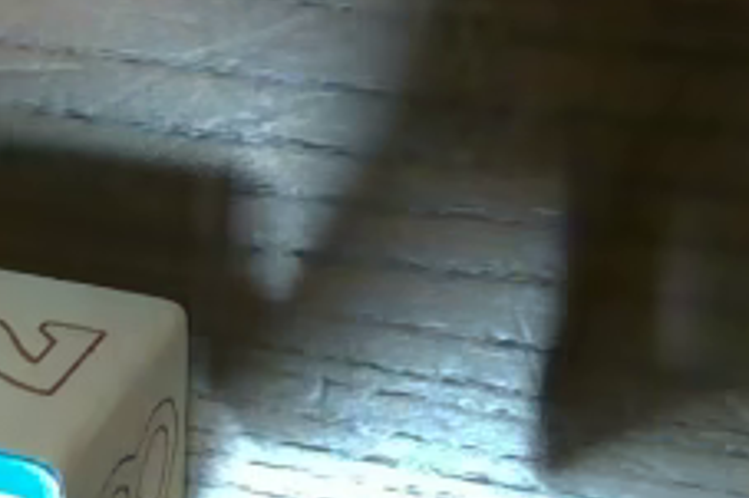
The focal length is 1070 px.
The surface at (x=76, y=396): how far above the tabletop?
2.0 cm.
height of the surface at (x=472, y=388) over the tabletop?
0.0 cm.
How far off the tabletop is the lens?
9.3 cm.
